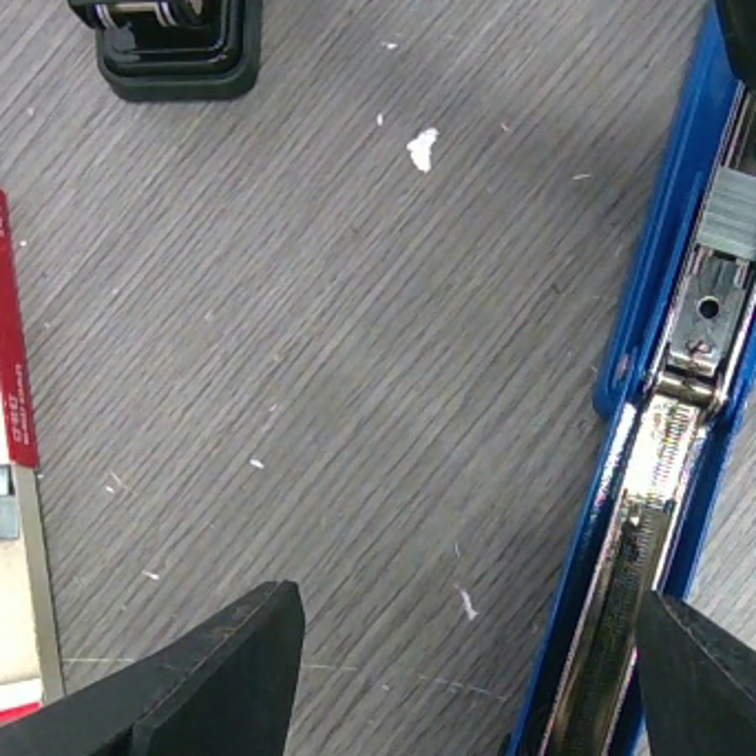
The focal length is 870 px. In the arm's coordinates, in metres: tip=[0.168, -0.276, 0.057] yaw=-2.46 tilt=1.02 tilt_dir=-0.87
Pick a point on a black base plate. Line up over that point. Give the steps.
Black base plate: pixel (215, 60)
Where the gripper would land: (474, 610)
Offset right in the image ≈ -0.060 m
Offset up in the image ≈ 0.123 m
Image right, in the arm's axes = (cos(yaw), sin(yaw)) = (cos(-2.46), sin(-2.46)) = (-0.777, -0.630)
Image up, in the arm's axes = (-sin(yaw), cos(yaw)) = (0.630, -0.777)
Move = offset right * image right + offset up * image up = -0.060 * (-0.777, -0.630) + 0.123 * (0.630, -0.777) = (0.124, -0.058) m
New position = tip + move = (0.168, -0.276) + (0.124, -0.058) = (0.292, -0.334) m
Distance to move = sqrt(0.124^2 + (-0.058)^2) = 0.137 m
Lined up already (within 0.02 m)? 0.137 >= 0.02, so no
